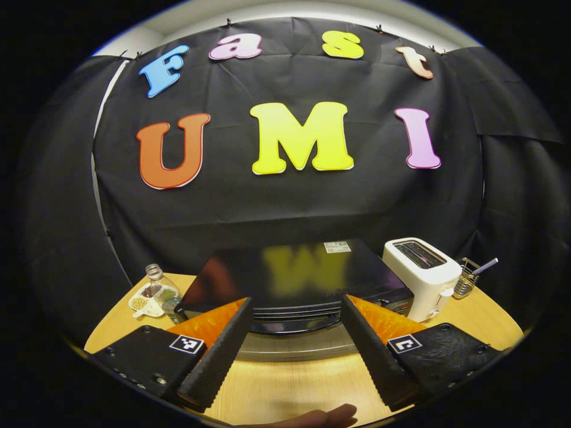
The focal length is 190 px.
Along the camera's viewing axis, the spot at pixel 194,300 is 0.21 meters out.
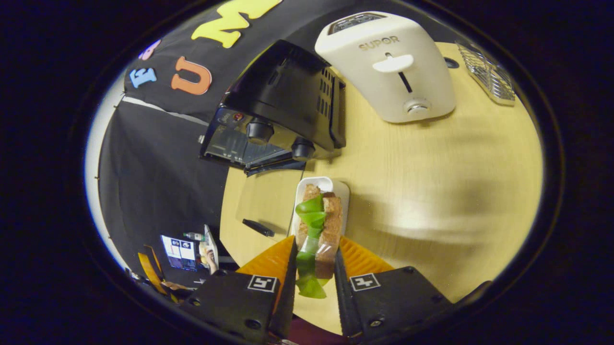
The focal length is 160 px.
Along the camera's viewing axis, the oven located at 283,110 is 0.16 meters out.
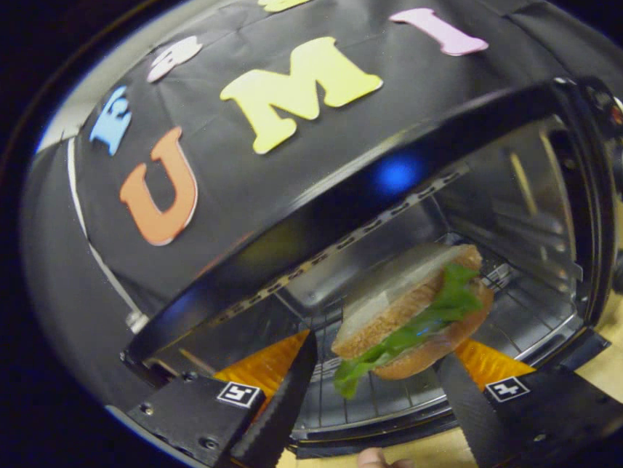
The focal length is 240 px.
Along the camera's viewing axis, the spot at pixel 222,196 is 0.52 meters out.
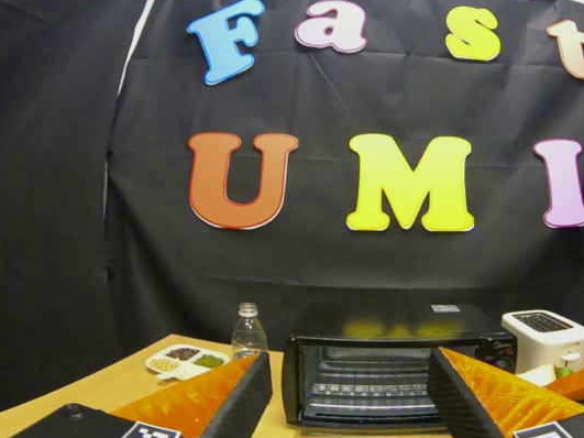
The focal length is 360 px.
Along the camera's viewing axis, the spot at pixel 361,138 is 0.89 meters out.
